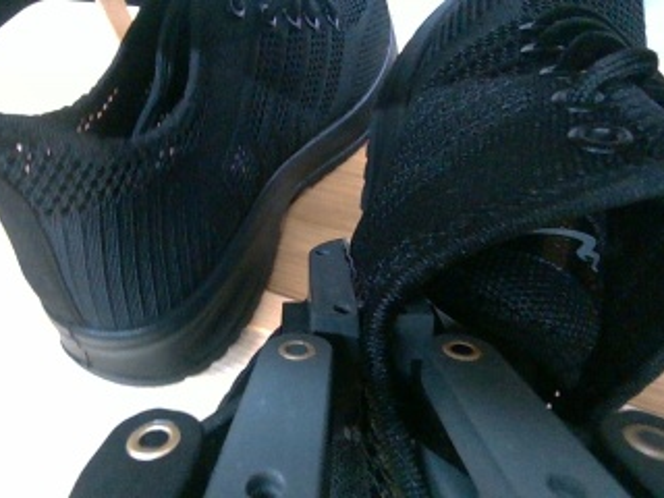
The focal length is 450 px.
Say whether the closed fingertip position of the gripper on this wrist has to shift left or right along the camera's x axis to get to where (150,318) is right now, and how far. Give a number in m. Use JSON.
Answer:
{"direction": "left", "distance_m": 0.070}

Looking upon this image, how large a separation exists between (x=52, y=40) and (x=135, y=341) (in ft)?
1.214

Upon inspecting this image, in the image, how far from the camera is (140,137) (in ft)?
0.462

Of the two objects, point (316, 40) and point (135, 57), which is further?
point (316, 40)

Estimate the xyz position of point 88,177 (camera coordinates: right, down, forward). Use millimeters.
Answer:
(-72, -21, 130)

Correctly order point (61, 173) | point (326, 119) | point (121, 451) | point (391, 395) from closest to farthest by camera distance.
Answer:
point (121, 451), point (391, 395), point (61, 173), point (326, 119)

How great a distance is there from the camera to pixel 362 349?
0.270 ft

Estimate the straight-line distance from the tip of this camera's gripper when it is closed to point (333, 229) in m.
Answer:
0.129

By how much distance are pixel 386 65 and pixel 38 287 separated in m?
0.227

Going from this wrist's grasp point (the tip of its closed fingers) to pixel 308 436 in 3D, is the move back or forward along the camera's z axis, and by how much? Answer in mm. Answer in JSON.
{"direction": "back", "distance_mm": 58}

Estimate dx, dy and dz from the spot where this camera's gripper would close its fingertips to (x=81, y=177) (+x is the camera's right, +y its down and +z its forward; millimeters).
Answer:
(-77, -27, 16)

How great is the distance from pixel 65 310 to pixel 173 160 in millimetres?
65

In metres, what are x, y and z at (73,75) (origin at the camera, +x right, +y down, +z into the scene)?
(-0.211, -0.142, 0.357)

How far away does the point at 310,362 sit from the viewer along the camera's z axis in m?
0.068

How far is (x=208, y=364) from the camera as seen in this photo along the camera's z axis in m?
0.192

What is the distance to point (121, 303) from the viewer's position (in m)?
0.154

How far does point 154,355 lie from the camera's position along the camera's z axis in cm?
17.0

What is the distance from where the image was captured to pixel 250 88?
7.40 inches

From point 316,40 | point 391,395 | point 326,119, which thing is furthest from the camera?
point 326,119

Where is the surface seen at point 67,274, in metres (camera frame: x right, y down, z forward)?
(-0.087, 0.009, 0.144)

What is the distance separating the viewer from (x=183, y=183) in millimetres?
159

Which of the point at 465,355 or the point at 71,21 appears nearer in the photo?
the point at 465,355

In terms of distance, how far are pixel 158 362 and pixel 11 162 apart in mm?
90

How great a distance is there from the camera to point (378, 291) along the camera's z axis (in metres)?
0.085

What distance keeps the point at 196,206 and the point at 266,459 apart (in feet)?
0.423

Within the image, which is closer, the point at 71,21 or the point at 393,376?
the point at 393,376

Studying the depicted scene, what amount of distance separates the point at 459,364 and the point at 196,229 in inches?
4.83
